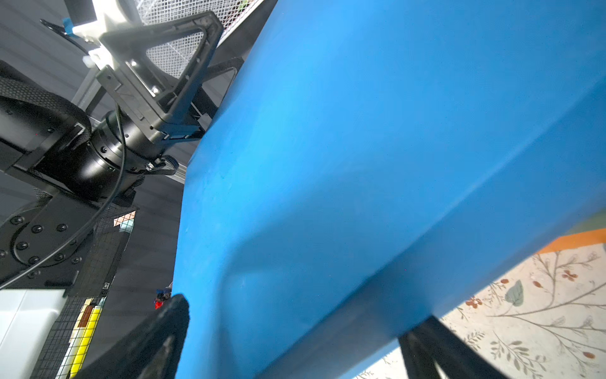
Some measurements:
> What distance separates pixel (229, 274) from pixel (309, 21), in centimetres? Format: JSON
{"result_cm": 15.5}
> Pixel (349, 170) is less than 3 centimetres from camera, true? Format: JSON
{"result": false}
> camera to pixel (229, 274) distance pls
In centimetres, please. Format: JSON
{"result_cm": 10.6}
